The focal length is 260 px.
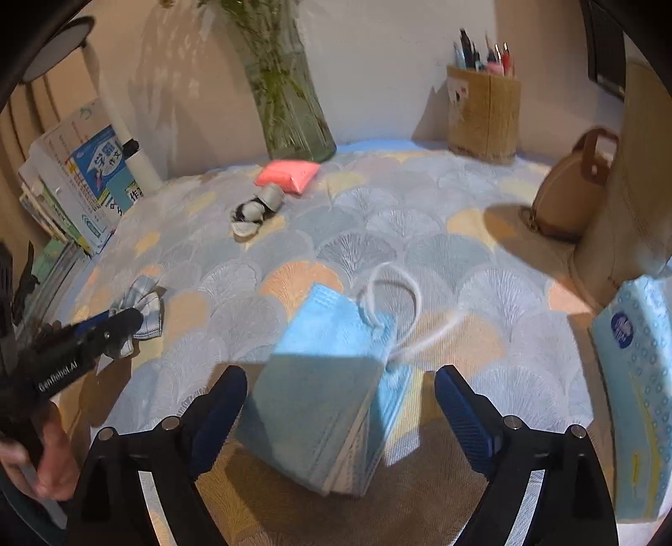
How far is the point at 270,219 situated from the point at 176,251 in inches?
4.58

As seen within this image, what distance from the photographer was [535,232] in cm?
16.0

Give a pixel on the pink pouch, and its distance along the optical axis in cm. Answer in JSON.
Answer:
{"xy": [288, 177], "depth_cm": 23.7}

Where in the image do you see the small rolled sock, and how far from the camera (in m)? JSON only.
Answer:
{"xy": [256, 210], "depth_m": 0.212}

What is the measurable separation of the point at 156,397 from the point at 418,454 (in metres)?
0.170

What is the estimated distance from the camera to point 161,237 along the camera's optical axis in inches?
10.56

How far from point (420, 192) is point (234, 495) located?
26.2 cm

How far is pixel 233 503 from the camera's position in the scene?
9.4 centimetres

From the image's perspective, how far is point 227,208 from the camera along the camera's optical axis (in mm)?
267

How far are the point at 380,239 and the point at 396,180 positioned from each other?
88mm

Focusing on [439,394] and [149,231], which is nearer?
[439,394]

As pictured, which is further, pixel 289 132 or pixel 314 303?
pixel 289 132

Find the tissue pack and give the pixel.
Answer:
(634,378)

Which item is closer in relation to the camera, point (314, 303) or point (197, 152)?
point (314, 303)

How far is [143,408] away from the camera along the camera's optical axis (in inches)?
5.27

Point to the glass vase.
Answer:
[290,105]

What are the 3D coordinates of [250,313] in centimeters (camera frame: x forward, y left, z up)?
(16.6, 5.9, -1.2)

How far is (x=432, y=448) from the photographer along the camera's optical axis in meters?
0.099

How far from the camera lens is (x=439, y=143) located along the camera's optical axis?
299 millimetres

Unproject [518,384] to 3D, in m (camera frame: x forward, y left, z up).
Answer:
(0.104, -0.093, -0.046)

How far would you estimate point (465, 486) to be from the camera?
8.4 centimetres
